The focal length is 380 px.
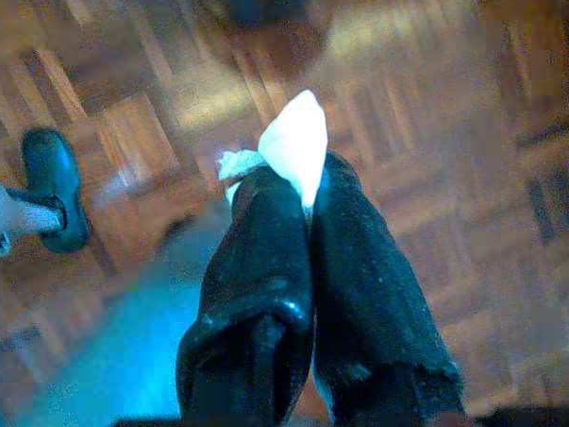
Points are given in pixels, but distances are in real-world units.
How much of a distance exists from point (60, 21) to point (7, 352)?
1.982 feet

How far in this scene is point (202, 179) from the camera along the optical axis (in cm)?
64.8

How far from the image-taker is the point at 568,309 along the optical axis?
0.728m

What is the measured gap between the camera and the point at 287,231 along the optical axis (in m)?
0.060

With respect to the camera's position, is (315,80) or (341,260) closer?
(341,260)

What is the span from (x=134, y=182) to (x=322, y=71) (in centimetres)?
36.2

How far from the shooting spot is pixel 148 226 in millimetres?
666

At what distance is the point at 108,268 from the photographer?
68.7cm

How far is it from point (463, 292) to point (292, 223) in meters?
0.755

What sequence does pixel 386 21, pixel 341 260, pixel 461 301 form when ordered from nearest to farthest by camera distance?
1. pixel 341 260
2. pixel 386 21
3. pixel 461 301

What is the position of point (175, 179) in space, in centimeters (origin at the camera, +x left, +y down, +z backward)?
(18.3, -5.8, -64.6)

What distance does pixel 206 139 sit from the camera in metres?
0.631

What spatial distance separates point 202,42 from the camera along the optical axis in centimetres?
59.5

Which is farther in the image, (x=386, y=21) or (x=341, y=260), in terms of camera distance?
(x=386, y=21)

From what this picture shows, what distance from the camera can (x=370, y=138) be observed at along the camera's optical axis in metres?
0.644

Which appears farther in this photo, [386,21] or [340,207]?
[386,21]

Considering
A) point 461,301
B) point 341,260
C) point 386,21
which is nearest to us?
point 341,260

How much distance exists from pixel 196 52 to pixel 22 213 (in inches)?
13.35

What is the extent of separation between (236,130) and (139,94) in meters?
0.163

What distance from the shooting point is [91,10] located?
57.9 cm

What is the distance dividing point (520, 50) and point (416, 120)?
0.201 meters

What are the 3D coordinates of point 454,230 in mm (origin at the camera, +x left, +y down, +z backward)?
(-309, 30, -688)

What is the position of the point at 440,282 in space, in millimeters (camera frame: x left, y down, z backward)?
(-294, 131, -714)
